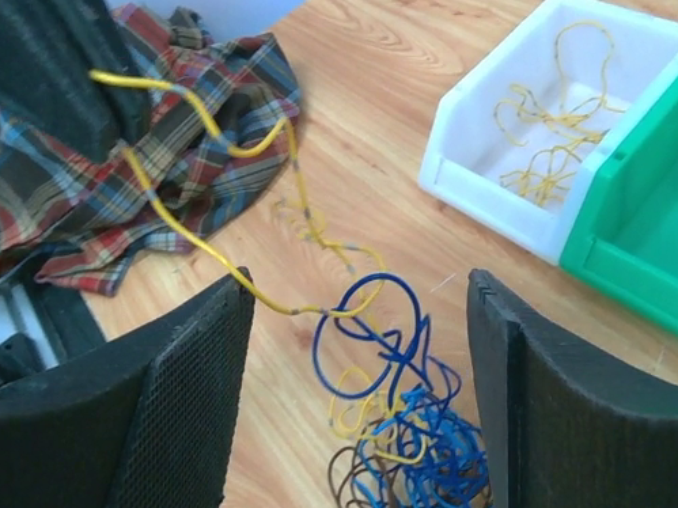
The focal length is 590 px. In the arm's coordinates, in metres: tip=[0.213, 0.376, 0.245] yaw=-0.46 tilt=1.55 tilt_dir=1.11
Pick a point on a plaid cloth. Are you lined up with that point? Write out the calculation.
Plaid cloth: at (56, 208)
Where the gripper would land if lowered straight down: (465, 491)
Gap right in the picture ~ -0.309 m
Gap up in the picture ~ 0.221 m
Picture right, in the arm's axes = (cos(yaw), sin(yaw)) = (cos(-0.46), sin(-0.46)) = (0.896, -0.444)
Picture up, in the arm's axes = (-sin(yaw), cos(yaw)) = (0.444, 0.896)
Move = gap right * picture right + gap up * picture up = -0.309 * (0.896, -0.444) + 0.221 * (0.444, 0.896) = (-0.179, 0.335) m
Goal = tip + move = (0.213, 0.376) + (-0.179, 0.335) = (0.034, 0.711) m
Distance to move = sqrt((-0.179)**2 + 0.335**2) = 0.380 m
Lined up (within 0.02 m)? 0.380 >= 0.02, so no
